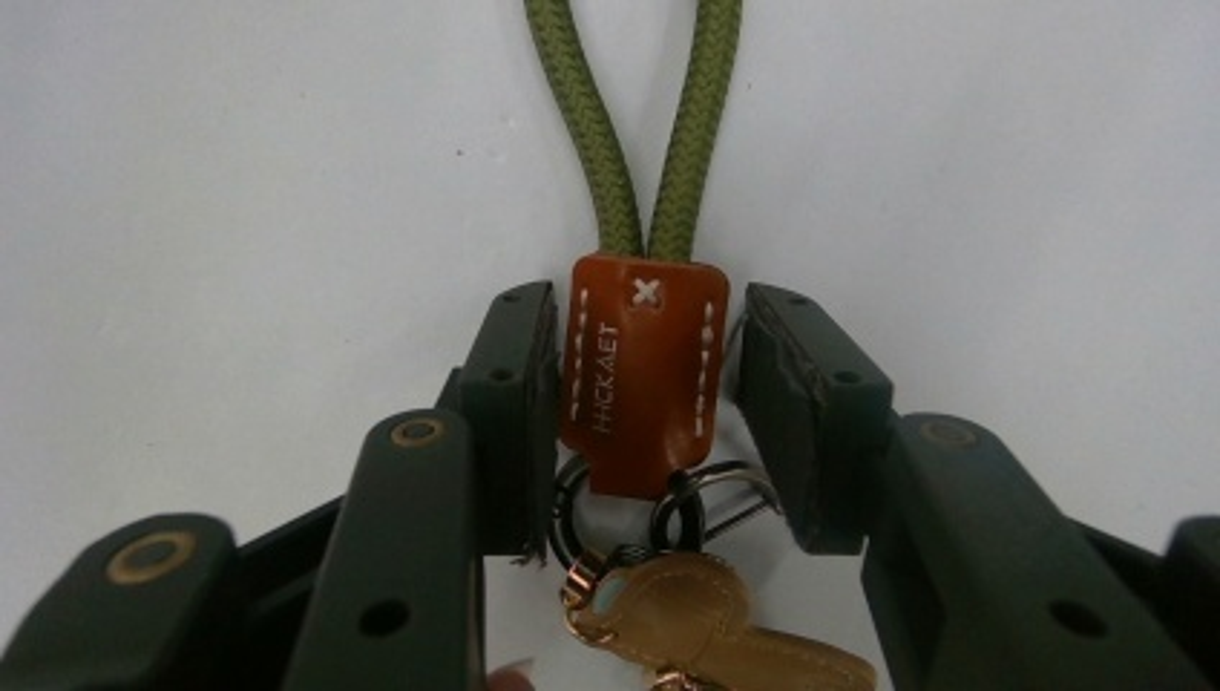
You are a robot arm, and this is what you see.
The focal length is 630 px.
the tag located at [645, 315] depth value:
9 centimeters
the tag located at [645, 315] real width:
2 centimeters
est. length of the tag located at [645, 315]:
4 centimeters
